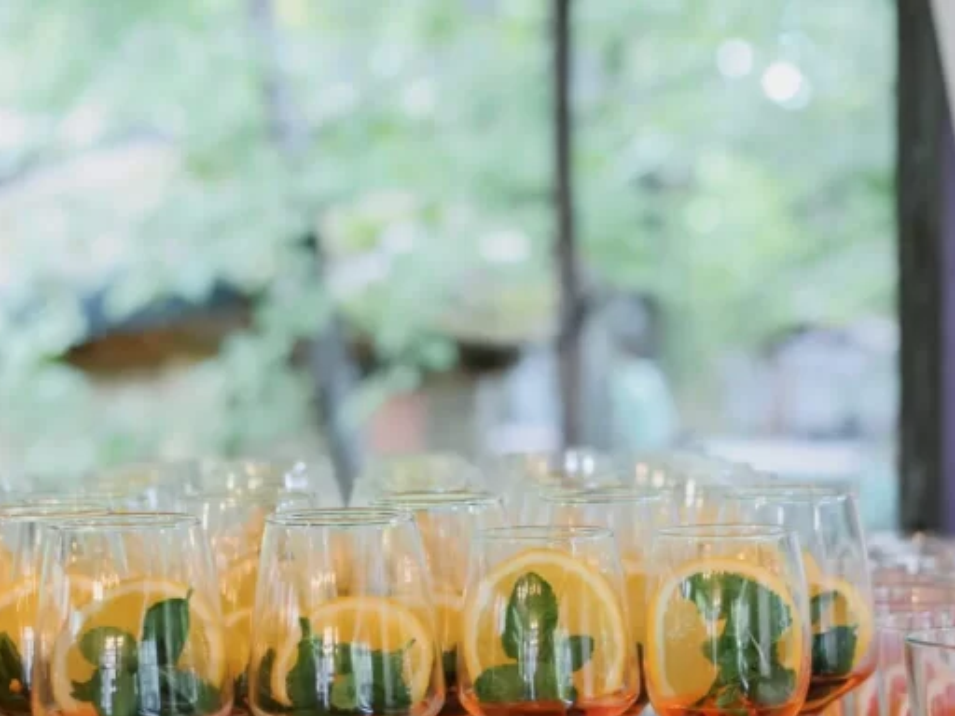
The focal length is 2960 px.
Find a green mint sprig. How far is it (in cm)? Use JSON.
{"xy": [340, 683], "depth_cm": 115.5}
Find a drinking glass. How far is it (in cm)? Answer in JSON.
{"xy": [135, 707], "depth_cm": 115.2}
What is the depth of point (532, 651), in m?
1.171
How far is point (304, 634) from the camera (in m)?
1.154
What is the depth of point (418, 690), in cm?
116.7
